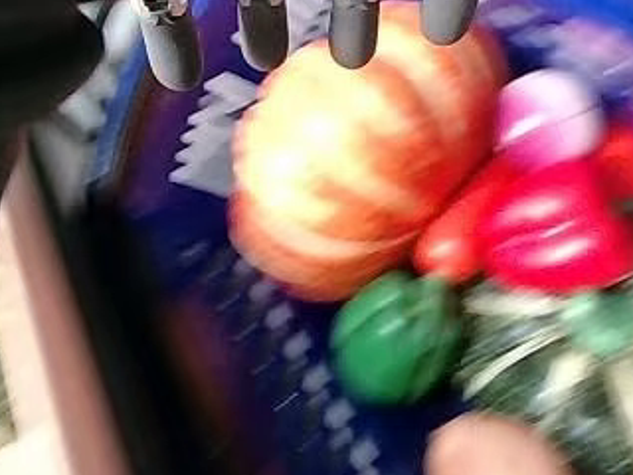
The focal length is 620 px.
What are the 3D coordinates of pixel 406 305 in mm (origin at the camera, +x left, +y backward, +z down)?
(-59, -412, 44)

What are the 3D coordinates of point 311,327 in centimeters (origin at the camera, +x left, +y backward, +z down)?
(0.4, -44.7, 6.3)

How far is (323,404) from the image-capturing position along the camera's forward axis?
398 mm

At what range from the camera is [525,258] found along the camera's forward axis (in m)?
0.362

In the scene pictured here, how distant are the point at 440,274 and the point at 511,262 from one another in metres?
0.052

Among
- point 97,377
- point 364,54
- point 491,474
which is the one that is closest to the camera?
point 364,54

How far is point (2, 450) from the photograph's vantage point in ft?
0.916

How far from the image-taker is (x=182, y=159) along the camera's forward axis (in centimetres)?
45.9

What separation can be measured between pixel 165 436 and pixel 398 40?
259 mm

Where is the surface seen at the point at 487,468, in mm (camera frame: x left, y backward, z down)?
(-100, -376, 134)

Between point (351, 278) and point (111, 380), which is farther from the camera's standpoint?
point (351, 278)

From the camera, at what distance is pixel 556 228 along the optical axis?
35.4cm

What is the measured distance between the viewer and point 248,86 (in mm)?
466

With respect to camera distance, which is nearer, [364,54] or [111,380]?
[364,54]

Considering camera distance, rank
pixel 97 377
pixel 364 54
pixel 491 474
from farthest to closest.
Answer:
pixel 491 474, pixel 97 377, pixel 364 54

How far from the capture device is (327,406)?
1.313 ft

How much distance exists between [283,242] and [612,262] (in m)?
0.193

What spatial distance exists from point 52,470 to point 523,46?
0.352 meters

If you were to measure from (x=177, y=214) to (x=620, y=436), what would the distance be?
320 millimetres

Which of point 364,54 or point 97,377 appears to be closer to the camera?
point 364,54

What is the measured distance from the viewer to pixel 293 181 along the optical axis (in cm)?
38.6

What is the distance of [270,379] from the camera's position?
1.269ft
